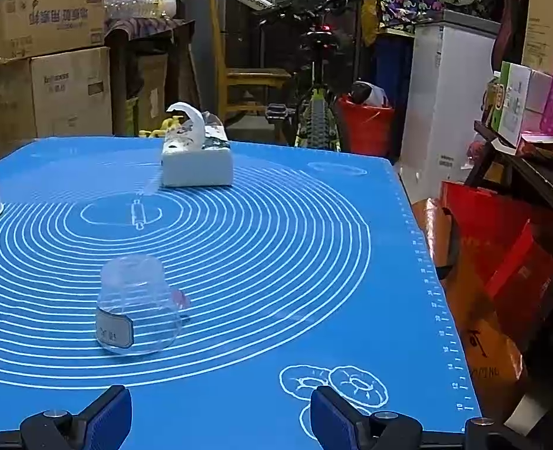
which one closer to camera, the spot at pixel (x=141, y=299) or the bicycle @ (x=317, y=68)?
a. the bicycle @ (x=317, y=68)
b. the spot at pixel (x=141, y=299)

b

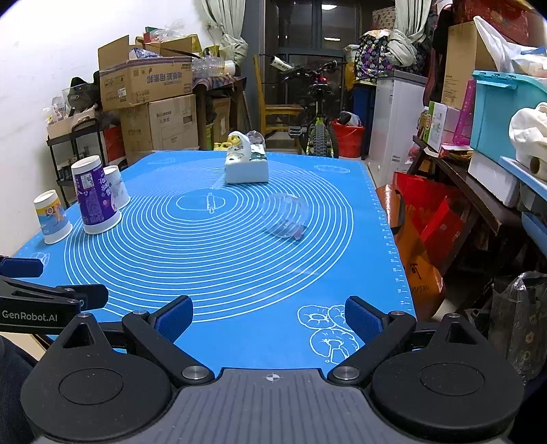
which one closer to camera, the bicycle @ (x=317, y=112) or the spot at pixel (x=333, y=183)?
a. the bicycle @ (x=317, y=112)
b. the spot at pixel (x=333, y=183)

b

